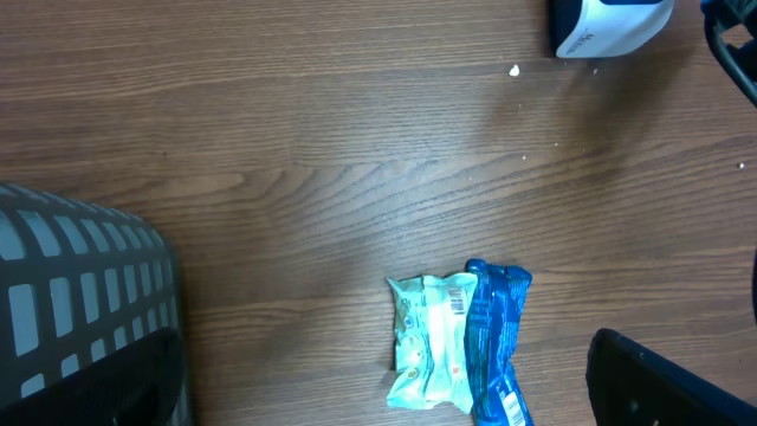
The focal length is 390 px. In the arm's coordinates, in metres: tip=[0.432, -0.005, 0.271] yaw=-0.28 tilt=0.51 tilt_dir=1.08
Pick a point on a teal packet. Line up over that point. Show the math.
Teal packet: pixel (432, 337)
Going straight down, the gripper lands at: (345, 259)
Error right in the image ≈ 0.078 m
Error up in the image ≈ -0.068 m
Image right, in the arm's axes = (cos(yaw), sin(yaw)) = (cos(-0.28), sin(-0.28)) = (0.961, -0.276)
Image up, in the arm's axes = (-sin(yaw), cos(yaw)) = (0.276, 0.961)
Move = error right × image right + error up × image up = 0.078 × (0.961, -0.276) + (-0.068) × (0.276, 0.961) = (0.056, -0.087) m
New position = tip + move = (0.432, -0.005) + (0.056, -0.087) = (0.488, -0.092) m
Length of the move = √(0.056² + (-0.087)²) = 0.103 m
Lined up already (within 0.02 m)? 0.103 ≥ 0.02, so no
